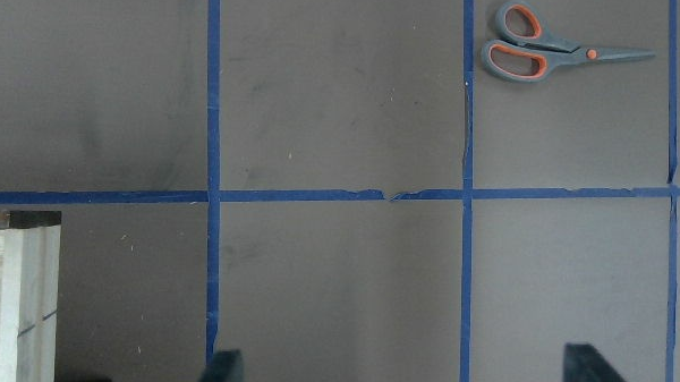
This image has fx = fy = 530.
How far do I shift left or right to line up with the scissors located at x=547, y=51? Roughly is fine. 17cm right
